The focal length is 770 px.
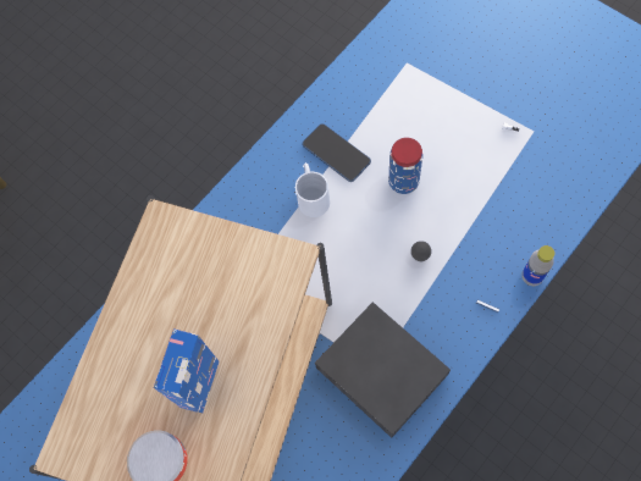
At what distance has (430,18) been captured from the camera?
1.837m

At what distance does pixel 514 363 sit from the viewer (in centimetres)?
223.1

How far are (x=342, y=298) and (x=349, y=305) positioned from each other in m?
0.022

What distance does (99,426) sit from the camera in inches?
47.21

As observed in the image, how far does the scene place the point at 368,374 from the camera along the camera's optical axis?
1.481m

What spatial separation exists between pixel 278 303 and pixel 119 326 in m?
0.262

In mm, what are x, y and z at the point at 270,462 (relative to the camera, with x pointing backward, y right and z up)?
(-1469, -95, -421)

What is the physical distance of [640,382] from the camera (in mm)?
2190

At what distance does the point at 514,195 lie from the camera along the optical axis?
165.8cm

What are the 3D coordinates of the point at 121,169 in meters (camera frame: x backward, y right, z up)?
(-2.536, -0.650, 0.233)

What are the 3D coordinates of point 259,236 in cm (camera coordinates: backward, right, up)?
(-130.1, -10.2, 0.7)

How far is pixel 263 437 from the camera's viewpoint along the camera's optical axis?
4.876 feet

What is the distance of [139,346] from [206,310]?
0.394 ft

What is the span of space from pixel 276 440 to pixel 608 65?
1112 millimetres

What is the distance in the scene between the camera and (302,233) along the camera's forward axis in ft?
5.416

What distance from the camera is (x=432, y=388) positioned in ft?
4.803
